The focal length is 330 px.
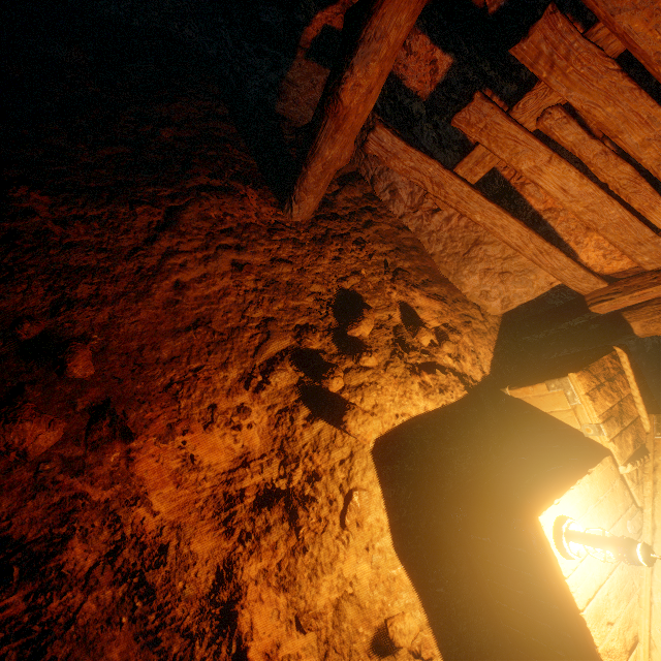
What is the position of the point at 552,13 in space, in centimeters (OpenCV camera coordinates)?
(117, -167, 175)

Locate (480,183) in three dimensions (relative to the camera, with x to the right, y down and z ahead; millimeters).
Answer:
(1440, -1411, 3168)

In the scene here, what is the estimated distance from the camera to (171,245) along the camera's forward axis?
255cm

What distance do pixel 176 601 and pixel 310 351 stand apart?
1.84 m

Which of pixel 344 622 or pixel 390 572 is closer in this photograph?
pixel 344 622

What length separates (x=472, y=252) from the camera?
351 centimetres

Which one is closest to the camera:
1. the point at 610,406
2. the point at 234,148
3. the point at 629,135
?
the point at 629,135

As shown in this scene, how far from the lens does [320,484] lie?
2436 millimetres

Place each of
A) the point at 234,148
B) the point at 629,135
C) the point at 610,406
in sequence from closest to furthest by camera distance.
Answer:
the point at 629,135
the point at 610,406
the point at 234,148

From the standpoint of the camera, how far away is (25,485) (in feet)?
6.04

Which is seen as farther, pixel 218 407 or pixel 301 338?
pixel 301 338

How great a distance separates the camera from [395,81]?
2879mm

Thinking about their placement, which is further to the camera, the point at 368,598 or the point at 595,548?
the point at 368,598

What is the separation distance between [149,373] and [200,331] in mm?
475

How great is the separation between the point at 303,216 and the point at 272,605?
3.09 m

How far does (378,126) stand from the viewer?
2.50 m

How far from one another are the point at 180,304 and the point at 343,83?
6.12ft

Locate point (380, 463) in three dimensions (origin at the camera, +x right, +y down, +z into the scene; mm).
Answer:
(394, 1044, 2600)

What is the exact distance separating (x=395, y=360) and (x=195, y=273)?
6.08 ft

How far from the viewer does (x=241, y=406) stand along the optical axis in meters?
2.53

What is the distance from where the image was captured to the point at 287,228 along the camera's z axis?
3186 mm

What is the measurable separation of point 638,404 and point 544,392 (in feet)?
2.49

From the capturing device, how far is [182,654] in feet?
6.26
